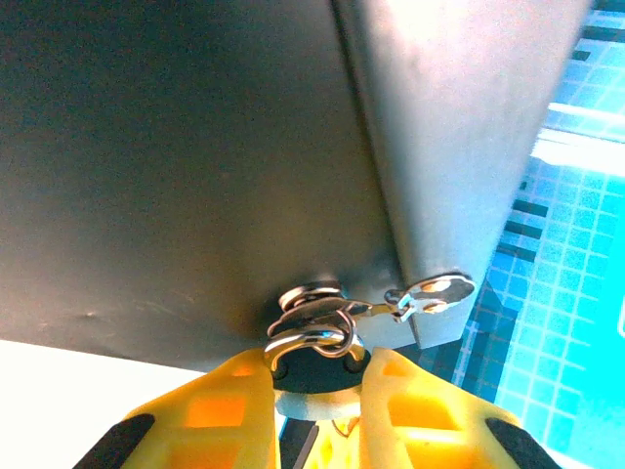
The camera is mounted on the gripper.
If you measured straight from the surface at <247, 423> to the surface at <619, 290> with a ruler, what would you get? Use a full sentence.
Going straight from the surface at <247, 423> to the surface at <619, 290> covers 0.75 m.

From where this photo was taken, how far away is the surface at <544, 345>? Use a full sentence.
The distance from the camera to the surface at <544, 345> is 0.61 m.

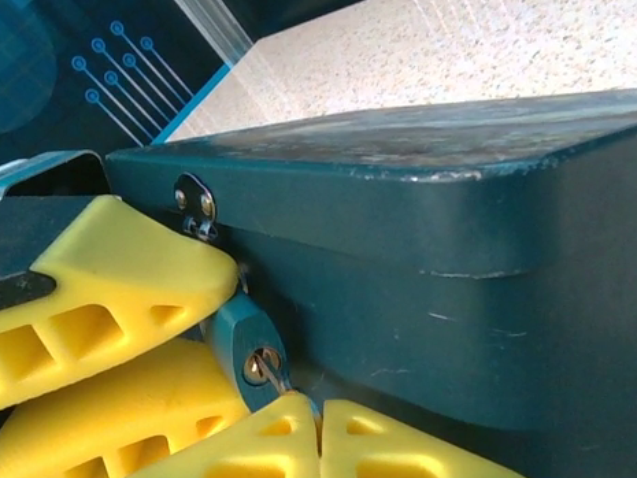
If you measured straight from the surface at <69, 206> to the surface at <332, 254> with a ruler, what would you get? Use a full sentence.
Going straight from the surface at <69, 206> to the surface at <332, 254> covers 0.06 m.

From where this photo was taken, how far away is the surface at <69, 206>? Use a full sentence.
The distance from the camera to the surface at <69, 206> is 0.12 m.

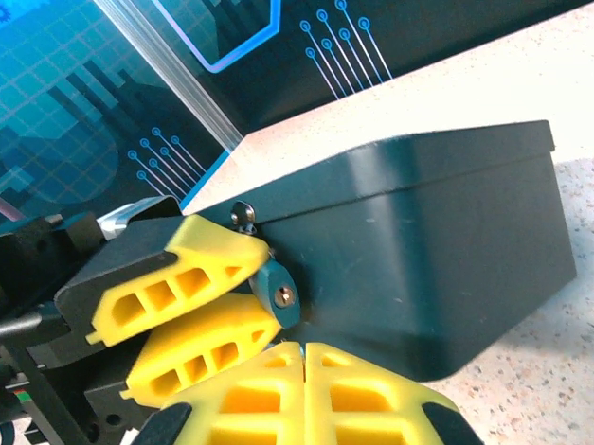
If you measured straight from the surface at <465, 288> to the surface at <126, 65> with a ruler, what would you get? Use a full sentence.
Going straight from the surface at <465, 288> to the surface at <126, 65> covers 0.82 m.

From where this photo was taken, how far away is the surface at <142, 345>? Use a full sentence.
The distance from the camera to the surface at <142, 345> is 0.14 m.

